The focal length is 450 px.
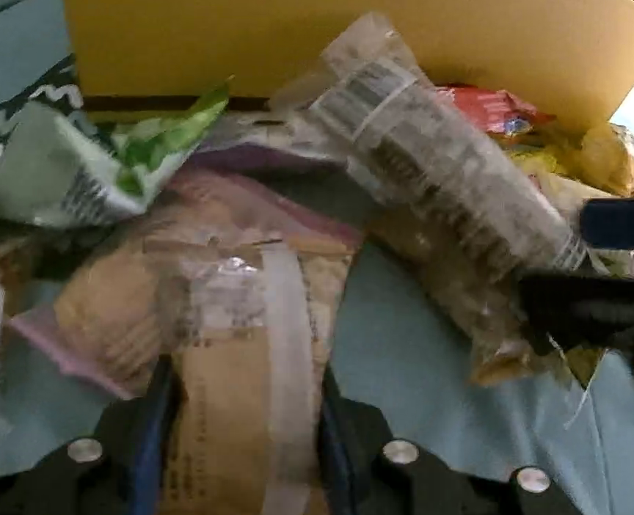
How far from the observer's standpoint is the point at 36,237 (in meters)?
0.144

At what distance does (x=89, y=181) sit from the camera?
0.435ft

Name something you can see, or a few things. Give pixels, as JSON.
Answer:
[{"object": "clear cracker packet", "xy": [241, 373]}]

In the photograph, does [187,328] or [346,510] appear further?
[187,328]

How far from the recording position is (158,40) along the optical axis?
16.7cm

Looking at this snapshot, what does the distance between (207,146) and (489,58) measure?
146 mm

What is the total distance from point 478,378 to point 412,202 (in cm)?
6.8

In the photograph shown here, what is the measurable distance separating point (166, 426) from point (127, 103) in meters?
0.163

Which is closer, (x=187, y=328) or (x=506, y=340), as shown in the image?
(x=187, y=328)

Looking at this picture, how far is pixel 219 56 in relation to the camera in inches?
7.07

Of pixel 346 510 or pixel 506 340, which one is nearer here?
pixel 346 510

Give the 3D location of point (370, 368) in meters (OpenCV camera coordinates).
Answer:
(0.021, 0.041, 0.166)

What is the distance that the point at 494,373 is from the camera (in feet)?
0.506

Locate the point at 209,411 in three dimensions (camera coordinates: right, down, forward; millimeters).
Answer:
(-22, 33, 91)

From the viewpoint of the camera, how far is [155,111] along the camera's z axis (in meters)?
0.199

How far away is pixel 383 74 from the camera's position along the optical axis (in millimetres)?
159

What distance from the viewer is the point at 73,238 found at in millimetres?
165

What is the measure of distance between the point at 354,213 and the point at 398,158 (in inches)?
1.93
